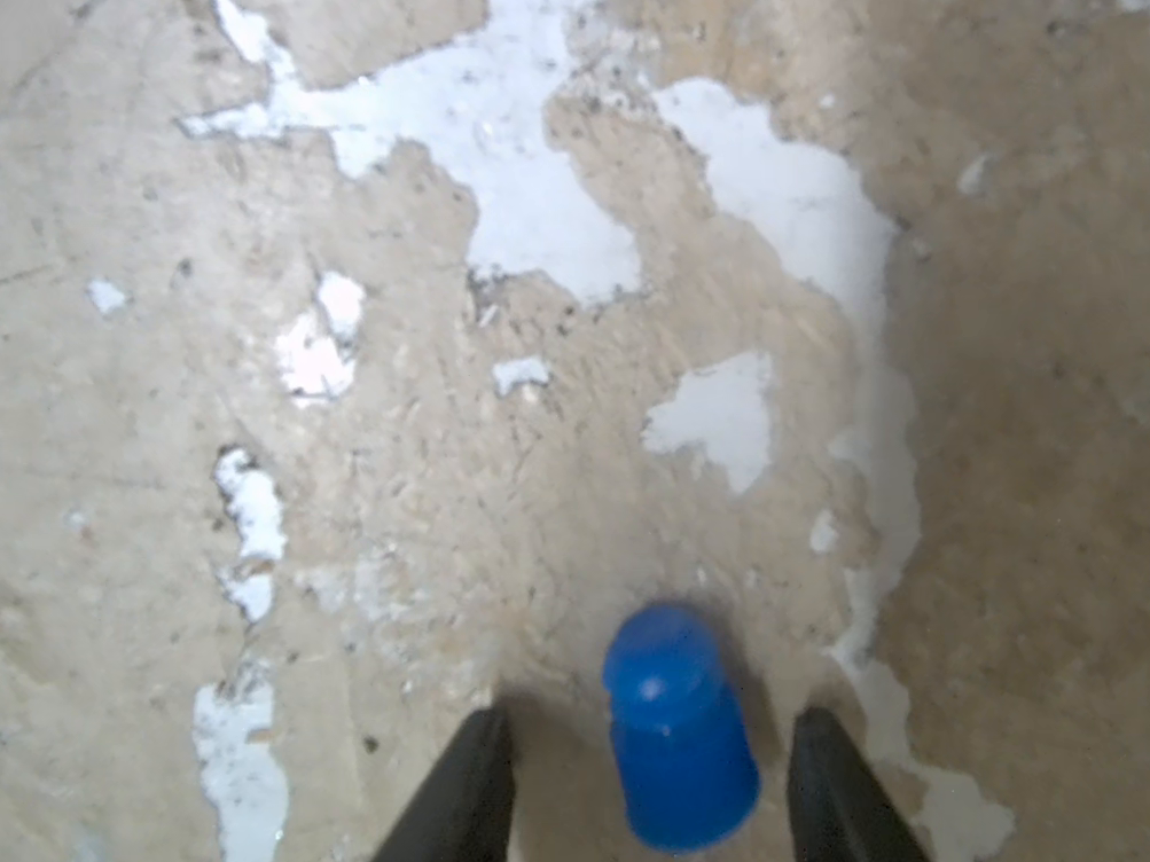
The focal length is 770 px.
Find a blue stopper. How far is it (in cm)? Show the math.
Position in the image: (686, 762)
Edge pixels: (612, 743), (741, 711)
Span in pixels = sqrt((741 - 612)**2 + (743 - 711)**2) = 133 px
True span ~ 1.5 cm
Depth = focal length * true span / span in pixels = 770 * 1.5 / 133 = 8.7 cm
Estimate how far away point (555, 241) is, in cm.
8.6
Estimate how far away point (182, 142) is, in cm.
8.1
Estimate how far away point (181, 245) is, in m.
0.084
